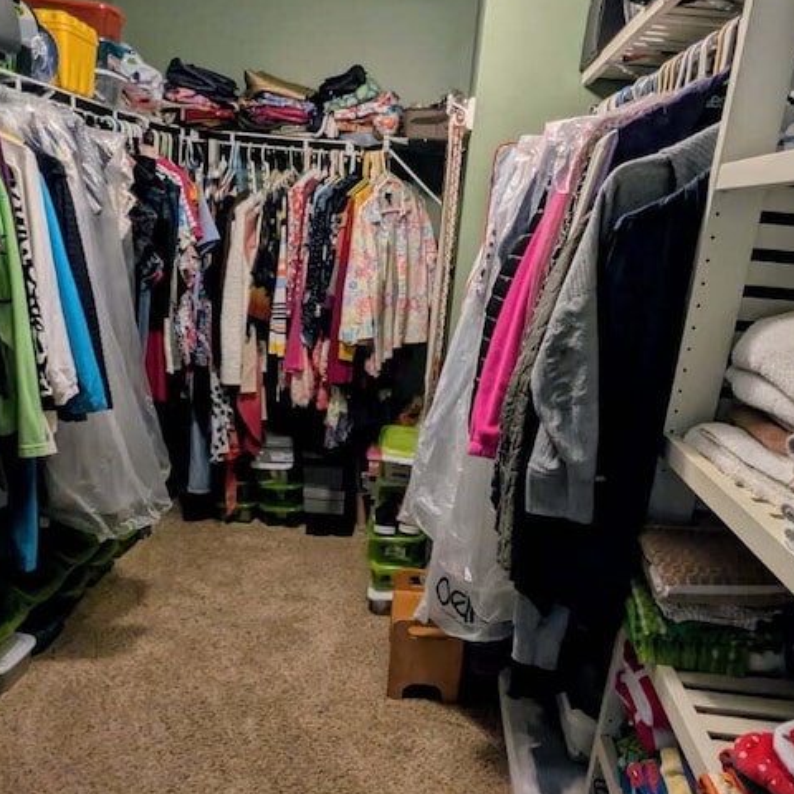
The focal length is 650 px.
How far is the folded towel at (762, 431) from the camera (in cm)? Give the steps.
Edges: (728, 409), (788, 449)
True size ~ 9.0 cm
Size in the image = sqrt((788 - 728)**2 + (449 - 409)**2) = 72 px
Depth = focal length * true size / size in the image = 650 * 9.0 / 72 = 81.2 cm
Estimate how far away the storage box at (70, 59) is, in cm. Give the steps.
Edges: (61, 9), (88, 99)
True size ~ 31.1 cm
Size in the image = sqrt((88 - 61)**2 + (99 - 9)**2) = 94 px
Depth = focal length * true size / size in the image = 650 * 31.1 / 94 = 215.1 cm
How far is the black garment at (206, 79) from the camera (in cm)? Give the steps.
Edges: (164, 72), (239, 94)
True size ~ 33.7 cm
Size in the image = sqrt((239 - 164)**2 + (94 - 72)**2) = 78 px
Depth = focal length * true size / size in the image = 650 * 33.7 / 78 = 280.8 cm
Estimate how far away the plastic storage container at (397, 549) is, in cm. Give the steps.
Edges: (367, 544), (426, 551)
True size ~ 22.3 cm
Size in the image = sqrt((426 - 367)**2 + (551 - 544)**2) = 59 px
Depth = focal length * true size / size in the image = 650 * 22.3 / 59 = 245.7 cm
